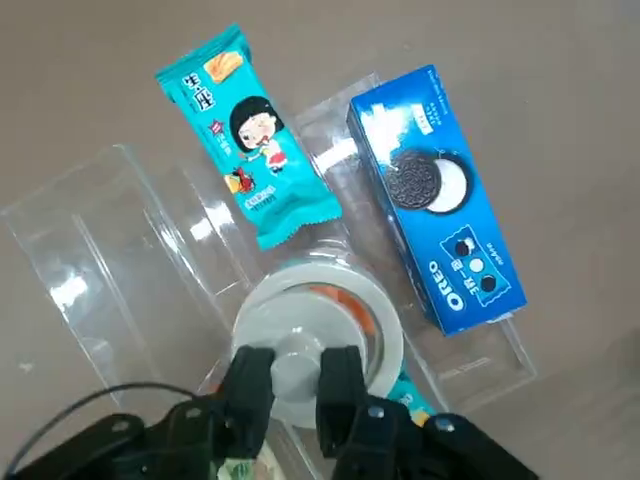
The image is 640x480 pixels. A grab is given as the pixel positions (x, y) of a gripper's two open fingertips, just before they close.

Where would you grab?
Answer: [[209, 176], [303, 121]]

